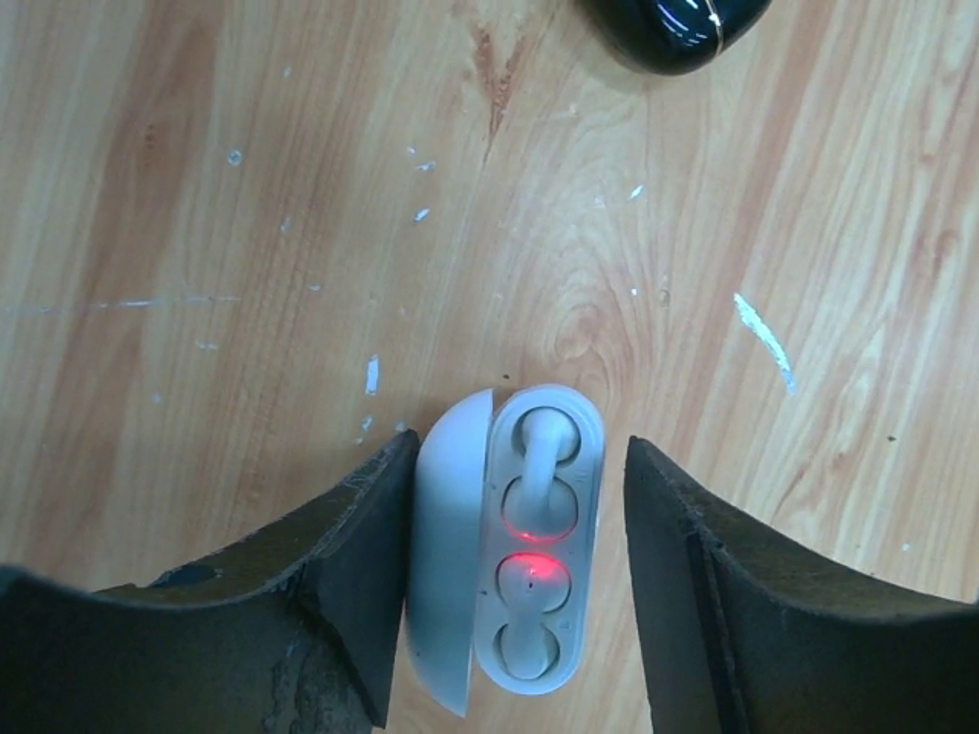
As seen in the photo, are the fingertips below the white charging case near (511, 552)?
No.
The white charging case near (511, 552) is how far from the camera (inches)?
5.5 in.
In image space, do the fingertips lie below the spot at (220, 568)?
No.
